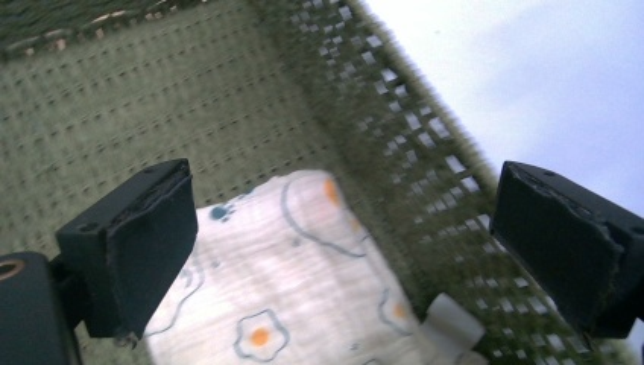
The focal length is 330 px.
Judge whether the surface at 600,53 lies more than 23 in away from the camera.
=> No.
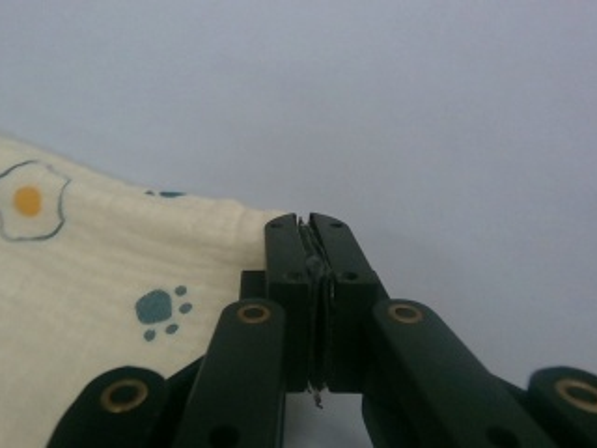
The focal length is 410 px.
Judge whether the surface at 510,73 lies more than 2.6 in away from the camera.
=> Yes.
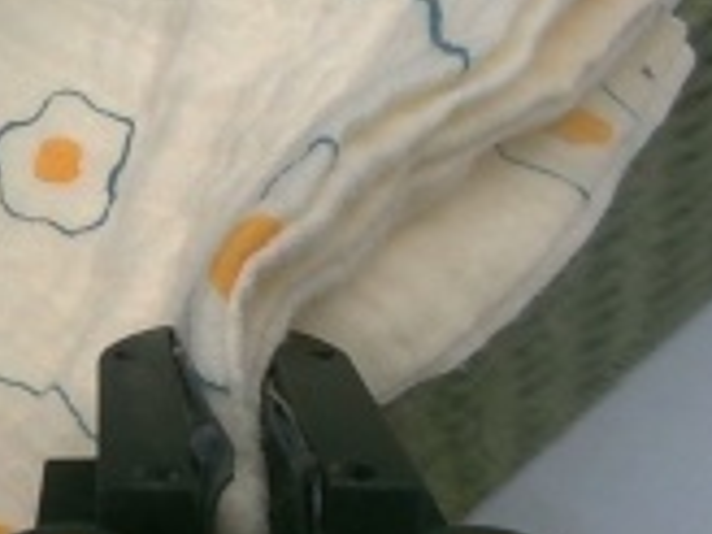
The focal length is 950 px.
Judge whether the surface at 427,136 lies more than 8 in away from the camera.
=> No.
